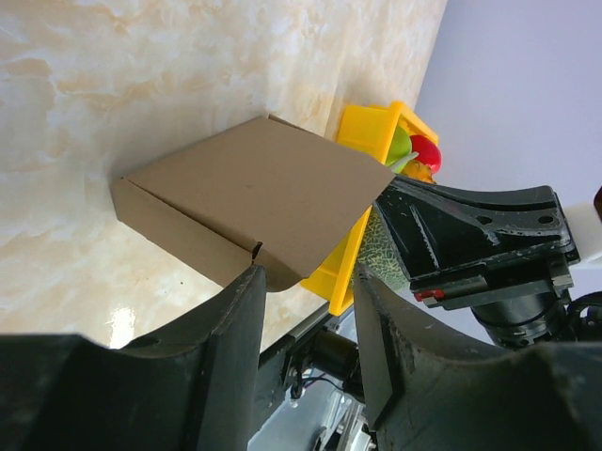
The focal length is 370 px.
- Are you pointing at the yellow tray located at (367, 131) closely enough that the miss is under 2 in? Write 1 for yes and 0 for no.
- 0
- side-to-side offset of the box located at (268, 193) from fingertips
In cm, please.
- Roughly 2.0 cm to the left for the box located at (268, 193).
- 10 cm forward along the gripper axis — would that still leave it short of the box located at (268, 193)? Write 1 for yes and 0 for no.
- 0
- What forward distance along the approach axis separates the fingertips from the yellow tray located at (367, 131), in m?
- The yellow tray located at (367, 131): 0.245 m.
